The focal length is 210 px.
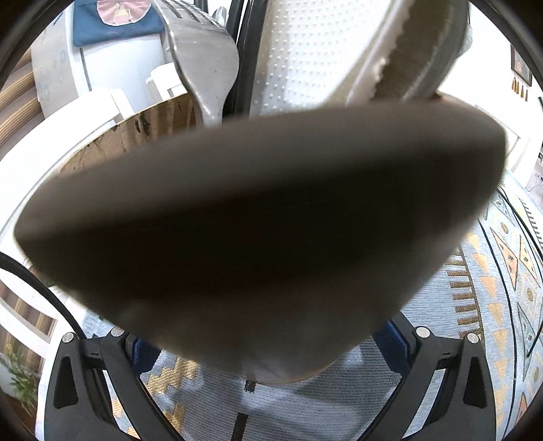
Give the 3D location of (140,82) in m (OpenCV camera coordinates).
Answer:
(-0.557, -0.628, 0.609)

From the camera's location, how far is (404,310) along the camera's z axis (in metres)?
0.109

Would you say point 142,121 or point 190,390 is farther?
point 190,390

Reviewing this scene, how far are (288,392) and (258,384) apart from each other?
18 millimetres

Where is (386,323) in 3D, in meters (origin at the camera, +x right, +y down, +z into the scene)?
(0.050, 0.041, 0.072)

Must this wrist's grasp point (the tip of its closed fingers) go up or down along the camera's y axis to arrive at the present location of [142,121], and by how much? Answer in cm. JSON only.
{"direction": "up", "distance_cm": 7.0}

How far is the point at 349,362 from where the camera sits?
0.310 ft

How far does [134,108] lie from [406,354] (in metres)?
1.013

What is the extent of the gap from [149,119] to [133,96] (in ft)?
3.022

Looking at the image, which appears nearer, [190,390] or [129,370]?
[129,370]

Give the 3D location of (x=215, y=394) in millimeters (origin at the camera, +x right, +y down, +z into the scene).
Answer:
(-31, 95, 88)

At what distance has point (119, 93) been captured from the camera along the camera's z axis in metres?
0.209

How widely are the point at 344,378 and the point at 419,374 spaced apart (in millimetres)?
60

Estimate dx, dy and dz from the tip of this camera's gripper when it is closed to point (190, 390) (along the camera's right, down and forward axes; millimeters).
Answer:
(-46, 62, -43)

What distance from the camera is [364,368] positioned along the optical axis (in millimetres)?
90

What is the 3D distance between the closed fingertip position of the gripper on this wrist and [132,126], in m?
0.113

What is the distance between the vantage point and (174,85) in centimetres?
34.4

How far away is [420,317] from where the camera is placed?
103mm

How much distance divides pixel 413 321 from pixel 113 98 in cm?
43.0

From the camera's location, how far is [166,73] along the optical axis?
31.2cm

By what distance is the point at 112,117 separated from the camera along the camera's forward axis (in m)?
0.211

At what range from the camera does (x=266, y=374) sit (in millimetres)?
77
